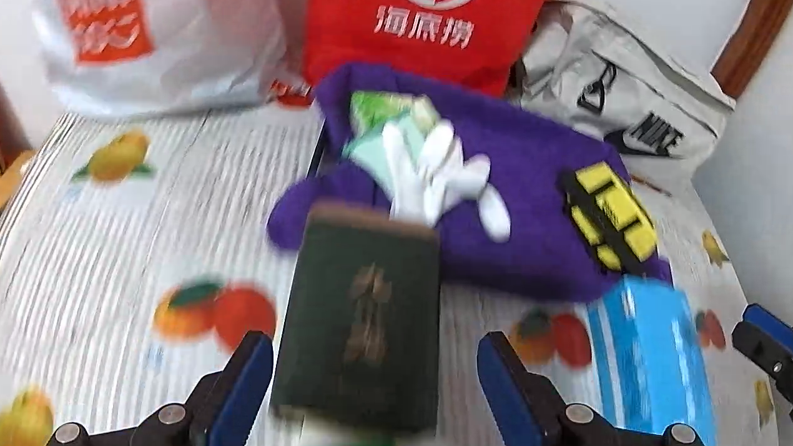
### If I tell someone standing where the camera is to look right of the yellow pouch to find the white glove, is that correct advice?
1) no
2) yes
1

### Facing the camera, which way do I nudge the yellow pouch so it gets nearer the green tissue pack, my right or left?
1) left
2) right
2

